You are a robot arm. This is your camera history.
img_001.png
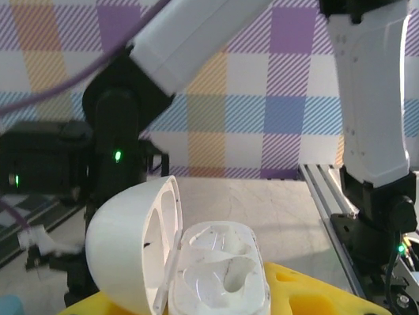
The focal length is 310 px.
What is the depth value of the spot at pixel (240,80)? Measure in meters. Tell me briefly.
Roughly 0.673 m from the viewpoint.
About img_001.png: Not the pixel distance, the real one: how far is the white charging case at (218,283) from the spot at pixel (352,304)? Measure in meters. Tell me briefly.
Close to 0.029 m.
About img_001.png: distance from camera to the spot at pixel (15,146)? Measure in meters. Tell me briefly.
It's about 0.267 m away.
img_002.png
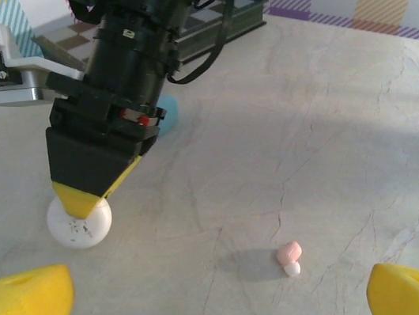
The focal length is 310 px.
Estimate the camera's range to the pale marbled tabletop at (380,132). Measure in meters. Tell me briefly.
Depth: 0.356 m.
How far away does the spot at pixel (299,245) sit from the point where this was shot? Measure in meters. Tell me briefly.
The spot at pixel (299,245) sits about 0.249 m away.
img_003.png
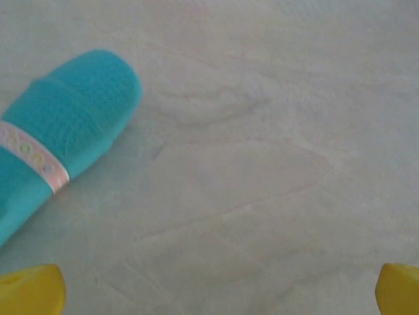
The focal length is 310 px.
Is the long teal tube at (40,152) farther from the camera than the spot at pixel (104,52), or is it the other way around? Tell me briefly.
Farther: the spot at pixel (104,52)
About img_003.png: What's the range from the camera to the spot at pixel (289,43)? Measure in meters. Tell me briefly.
Estimated at 0.257 m.
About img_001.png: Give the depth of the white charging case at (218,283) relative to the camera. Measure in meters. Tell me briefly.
The camera is 0.063 m from the white charging case at (218,283).
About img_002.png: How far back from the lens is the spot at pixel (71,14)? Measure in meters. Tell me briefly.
Depth: 0.606 m.
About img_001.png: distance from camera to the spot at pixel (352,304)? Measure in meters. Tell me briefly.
Somewhere near 0.063 m.
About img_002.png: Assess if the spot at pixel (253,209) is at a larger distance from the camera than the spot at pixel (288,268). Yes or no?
yes
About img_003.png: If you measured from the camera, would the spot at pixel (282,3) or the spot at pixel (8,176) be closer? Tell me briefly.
The spot at pixel (8,176), by the look of it.
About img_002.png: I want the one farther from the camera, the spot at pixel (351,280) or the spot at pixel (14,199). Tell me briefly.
That would be the spot at pixel (14,199).
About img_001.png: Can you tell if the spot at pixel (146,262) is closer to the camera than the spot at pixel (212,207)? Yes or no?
yes
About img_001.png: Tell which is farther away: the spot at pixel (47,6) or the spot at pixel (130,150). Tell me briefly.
The spot at pixel (47,6) is farther.
